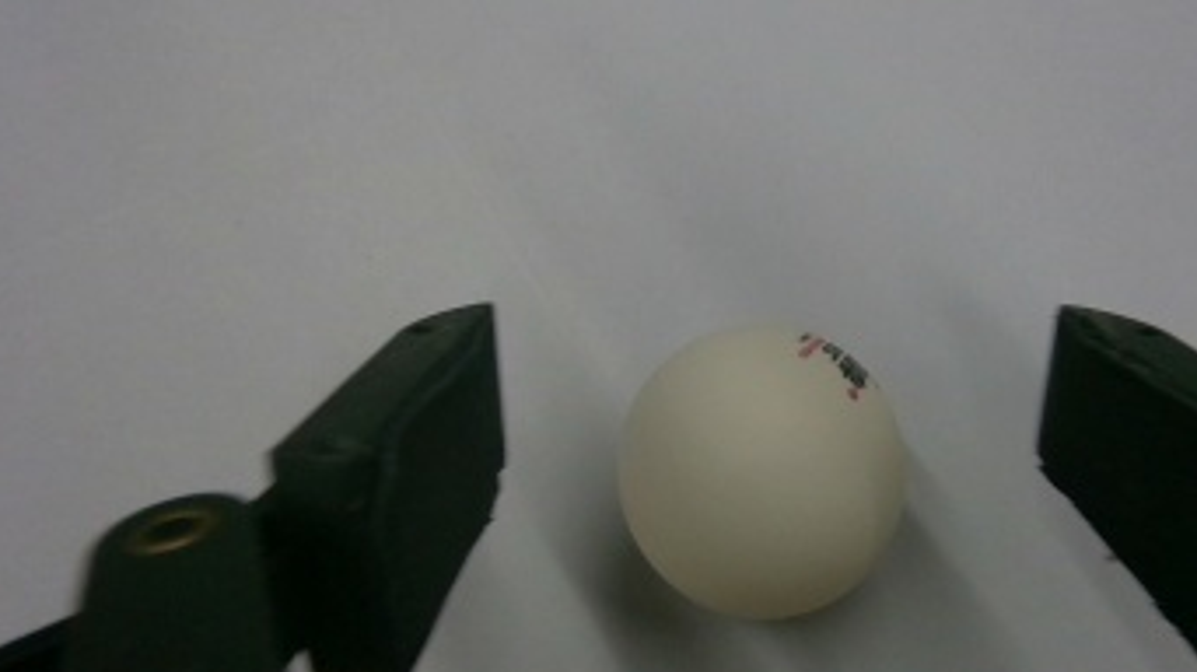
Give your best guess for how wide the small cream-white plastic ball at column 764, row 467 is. 4 cm.
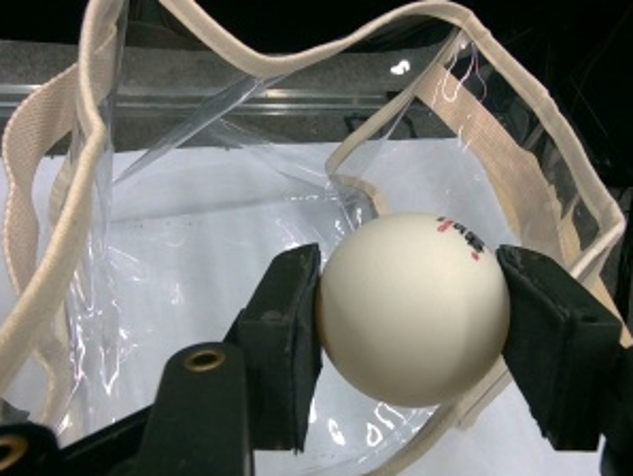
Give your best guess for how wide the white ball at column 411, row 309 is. 4 cm.
